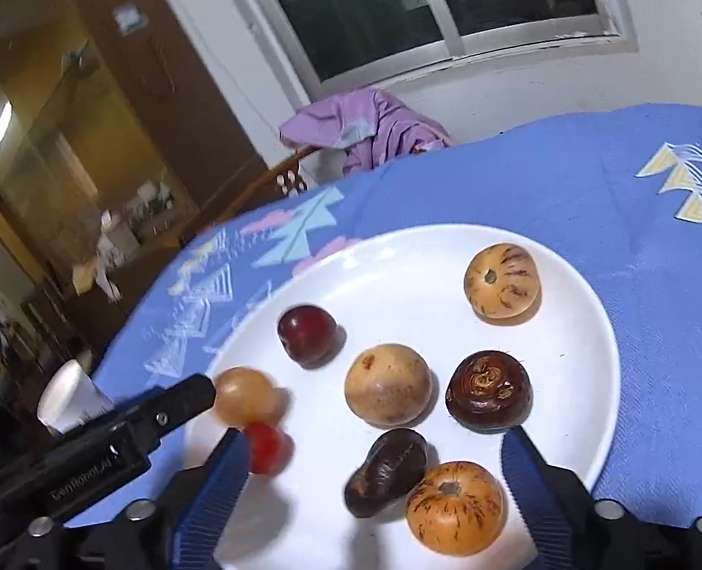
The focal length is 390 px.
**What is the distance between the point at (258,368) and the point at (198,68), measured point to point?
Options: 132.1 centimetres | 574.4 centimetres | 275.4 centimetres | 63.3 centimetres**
132.1 centimetres

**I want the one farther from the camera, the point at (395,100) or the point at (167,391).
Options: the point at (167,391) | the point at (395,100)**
the point at (395,100)

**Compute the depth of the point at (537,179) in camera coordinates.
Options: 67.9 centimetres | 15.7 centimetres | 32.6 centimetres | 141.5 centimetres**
32.6 centimetres

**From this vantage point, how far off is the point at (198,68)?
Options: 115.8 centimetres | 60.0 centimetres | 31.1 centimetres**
115.8 centimetres

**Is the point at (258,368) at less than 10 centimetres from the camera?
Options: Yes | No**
No

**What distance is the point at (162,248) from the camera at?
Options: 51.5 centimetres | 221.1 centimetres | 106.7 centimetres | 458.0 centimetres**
106.7 centimetres

